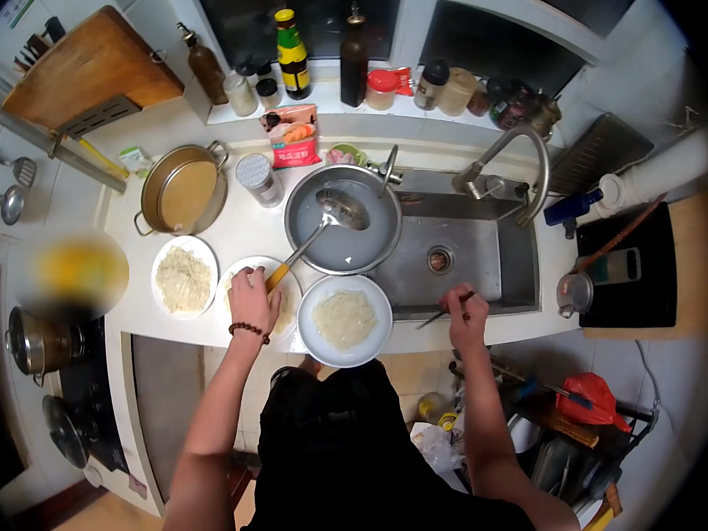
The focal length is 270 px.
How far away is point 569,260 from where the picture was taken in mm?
759

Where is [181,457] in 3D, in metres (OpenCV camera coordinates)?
(-0.247, 0.290, 0.266)

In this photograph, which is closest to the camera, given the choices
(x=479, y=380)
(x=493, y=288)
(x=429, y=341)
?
(x=479, y=380)

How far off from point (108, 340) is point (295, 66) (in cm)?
105.3

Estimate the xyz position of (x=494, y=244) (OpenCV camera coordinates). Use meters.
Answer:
(0.551, -0.079, 0.965)

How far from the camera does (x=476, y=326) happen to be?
1.306 feet

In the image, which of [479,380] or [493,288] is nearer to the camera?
[479,380]

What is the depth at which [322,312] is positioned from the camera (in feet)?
2.21

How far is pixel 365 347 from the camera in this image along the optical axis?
656 mm

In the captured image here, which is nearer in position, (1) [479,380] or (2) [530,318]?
(1) [479,380]

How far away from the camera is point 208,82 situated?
527 mm

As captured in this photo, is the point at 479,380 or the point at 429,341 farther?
the point at 429,341

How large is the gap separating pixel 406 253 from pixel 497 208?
39.4cm

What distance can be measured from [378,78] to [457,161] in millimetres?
380

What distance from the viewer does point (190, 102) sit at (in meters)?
0.50

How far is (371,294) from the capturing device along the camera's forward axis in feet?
2.25

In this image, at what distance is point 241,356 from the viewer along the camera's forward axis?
41.4cm

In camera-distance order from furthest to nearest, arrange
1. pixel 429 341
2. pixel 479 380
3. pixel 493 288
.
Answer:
pixel 493 288 > pixel 429 341 > pixel 479 380

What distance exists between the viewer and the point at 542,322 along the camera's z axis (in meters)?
0.72

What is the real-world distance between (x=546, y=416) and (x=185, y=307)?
44.94 inches

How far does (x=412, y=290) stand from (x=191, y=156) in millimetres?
849

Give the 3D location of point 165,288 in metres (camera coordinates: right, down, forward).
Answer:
(-0.527, 0.069, 0.632)

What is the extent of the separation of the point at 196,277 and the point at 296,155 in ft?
1.43
